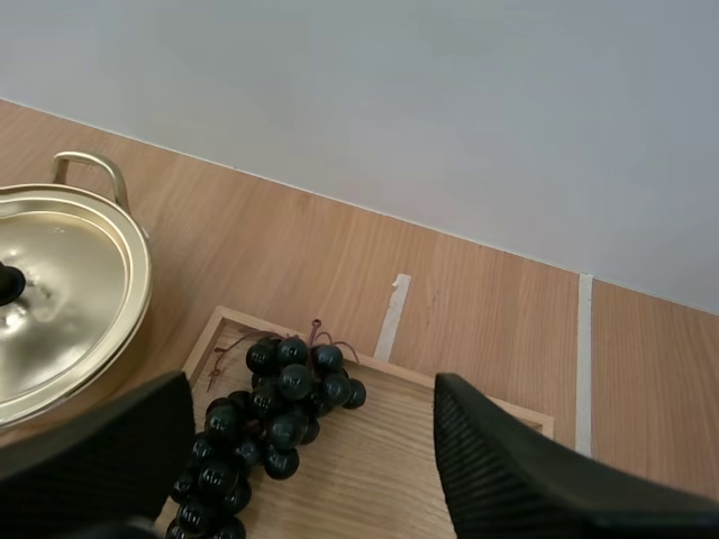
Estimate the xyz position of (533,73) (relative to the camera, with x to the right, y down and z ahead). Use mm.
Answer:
(106, -125, 270)

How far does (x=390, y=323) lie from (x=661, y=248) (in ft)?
0.76

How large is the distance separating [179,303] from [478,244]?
27.1 cm

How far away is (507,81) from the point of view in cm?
27.8

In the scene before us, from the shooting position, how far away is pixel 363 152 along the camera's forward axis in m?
0.36

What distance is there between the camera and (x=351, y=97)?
322 millimetres

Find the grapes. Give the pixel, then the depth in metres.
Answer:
(270, 410), 0.260 metres

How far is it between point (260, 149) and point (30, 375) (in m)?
0.25

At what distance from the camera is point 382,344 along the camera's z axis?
35.2 centimetres

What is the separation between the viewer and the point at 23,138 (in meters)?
0.42

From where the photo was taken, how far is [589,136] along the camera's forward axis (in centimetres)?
29.3

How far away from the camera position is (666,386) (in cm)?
35.9

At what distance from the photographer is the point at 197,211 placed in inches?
15.71

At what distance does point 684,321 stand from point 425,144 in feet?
0.95

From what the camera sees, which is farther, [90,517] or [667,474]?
[667,474]

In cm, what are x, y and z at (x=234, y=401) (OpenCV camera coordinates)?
(-7.9, 7.8, 26.6)

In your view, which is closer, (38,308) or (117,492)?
(117,492)

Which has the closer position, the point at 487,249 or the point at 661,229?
the point at 661,229
